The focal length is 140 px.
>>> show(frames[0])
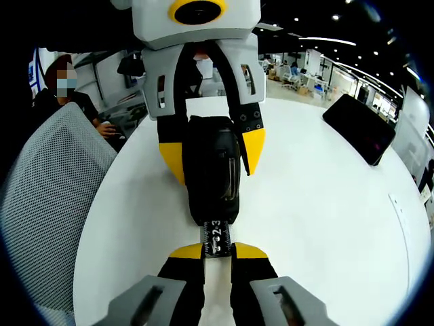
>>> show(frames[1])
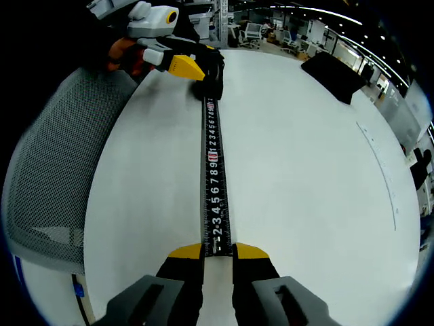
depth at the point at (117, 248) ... 0.118 meters
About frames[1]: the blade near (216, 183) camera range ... 0.133 meters
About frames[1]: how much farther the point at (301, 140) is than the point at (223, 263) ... 0.069 meters
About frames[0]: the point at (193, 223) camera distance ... 0.150 meters
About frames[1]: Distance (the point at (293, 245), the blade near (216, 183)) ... 0.107 meters
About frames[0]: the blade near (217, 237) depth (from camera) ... 0.120 meters
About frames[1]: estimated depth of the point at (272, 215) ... 0.140 meters
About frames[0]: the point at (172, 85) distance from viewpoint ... 0.091 meters
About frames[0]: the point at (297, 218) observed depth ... 0.143 meters
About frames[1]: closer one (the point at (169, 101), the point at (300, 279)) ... the point at (300, 279)
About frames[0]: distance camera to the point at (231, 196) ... 0.120 meters
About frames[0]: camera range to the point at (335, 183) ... 0.172 meters
